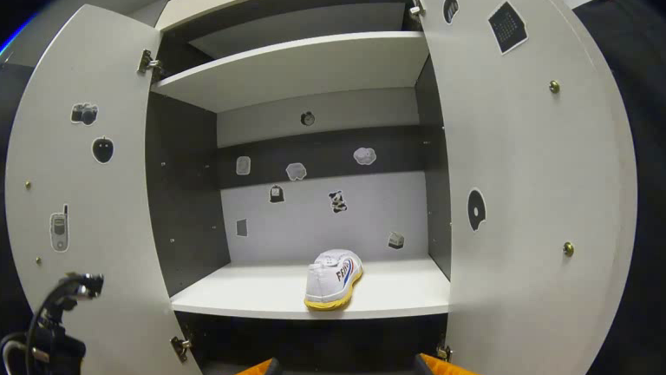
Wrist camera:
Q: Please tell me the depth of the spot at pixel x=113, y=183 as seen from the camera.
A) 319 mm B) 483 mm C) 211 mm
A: A
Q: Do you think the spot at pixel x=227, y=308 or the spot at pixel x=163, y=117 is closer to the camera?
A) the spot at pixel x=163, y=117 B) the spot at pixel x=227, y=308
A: B
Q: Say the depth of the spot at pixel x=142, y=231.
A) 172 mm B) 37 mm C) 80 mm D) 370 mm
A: D
